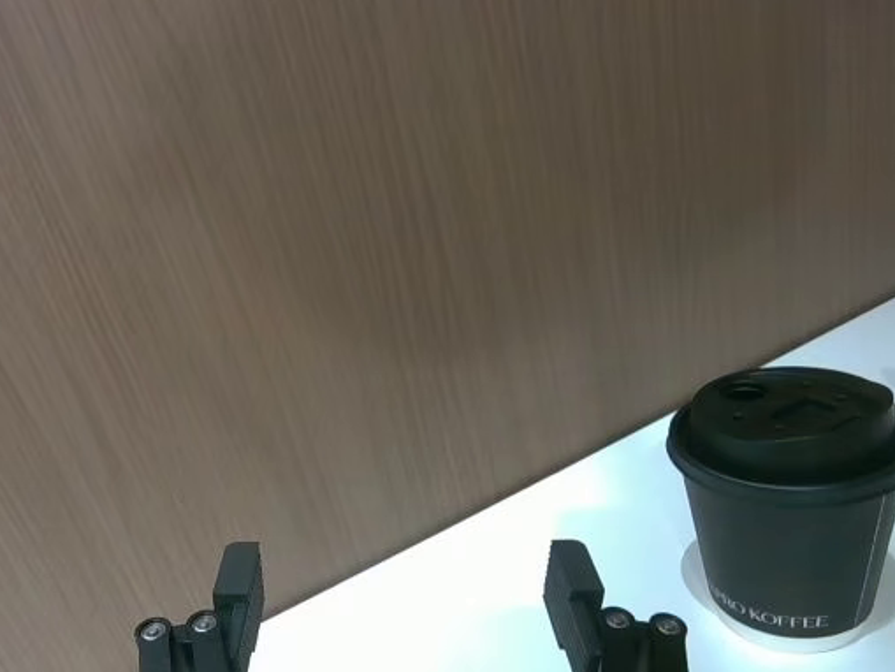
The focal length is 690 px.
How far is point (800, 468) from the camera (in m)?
0.253
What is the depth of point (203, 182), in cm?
33.0
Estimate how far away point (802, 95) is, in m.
0.476
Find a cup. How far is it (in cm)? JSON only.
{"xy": [797, 458], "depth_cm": 25.3}
